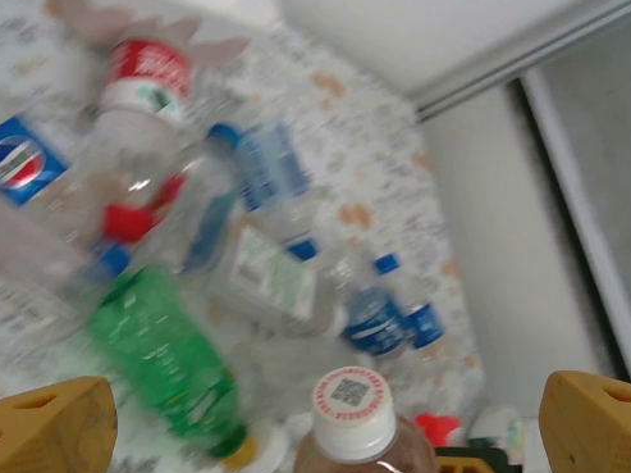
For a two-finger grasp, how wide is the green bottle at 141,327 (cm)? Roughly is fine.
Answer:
About 6 cm.
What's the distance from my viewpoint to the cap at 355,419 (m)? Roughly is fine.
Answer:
0.18 m.
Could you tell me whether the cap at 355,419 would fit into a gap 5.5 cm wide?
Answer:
Yep.
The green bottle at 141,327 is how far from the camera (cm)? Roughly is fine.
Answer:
The depth is 31 cm.
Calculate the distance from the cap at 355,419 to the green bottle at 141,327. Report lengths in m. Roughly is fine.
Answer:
roughly 0.18 m
